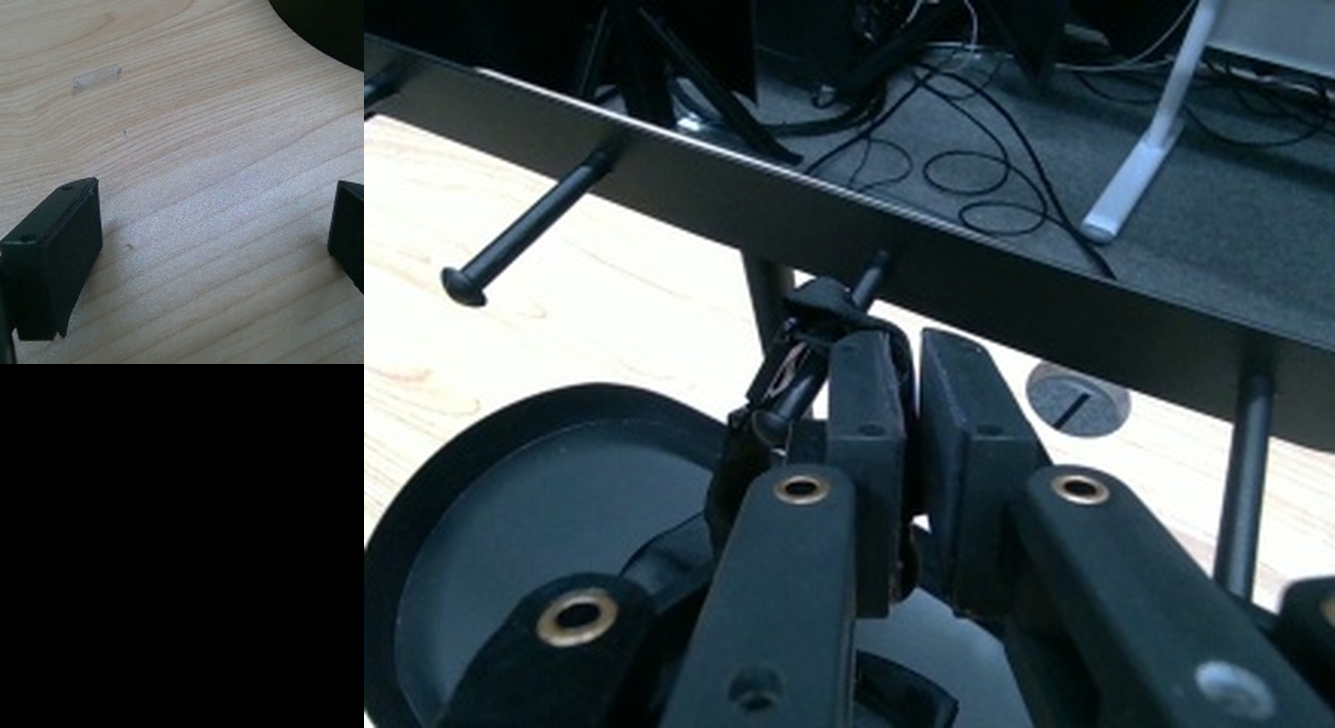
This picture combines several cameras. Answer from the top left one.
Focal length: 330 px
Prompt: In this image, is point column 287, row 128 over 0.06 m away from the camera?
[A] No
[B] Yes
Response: [B]

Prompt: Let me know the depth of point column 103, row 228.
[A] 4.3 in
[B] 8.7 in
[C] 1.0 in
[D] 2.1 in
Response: [A]

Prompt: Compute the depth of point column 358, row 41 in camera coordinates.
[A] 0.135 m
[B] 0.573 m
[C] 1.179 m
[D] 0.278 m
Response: [A]

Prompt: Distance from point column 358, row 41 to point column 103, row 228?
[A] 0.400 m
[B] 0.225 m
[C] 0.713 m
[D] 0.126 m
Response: [D]

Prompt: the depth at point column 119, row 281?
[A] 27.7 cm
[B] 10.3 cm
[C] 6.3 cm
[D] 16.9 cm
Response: [B]

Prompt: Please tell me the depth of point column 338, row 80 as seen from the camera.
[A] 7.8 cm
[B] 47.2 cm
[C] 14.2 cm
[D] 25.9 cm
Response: [C]

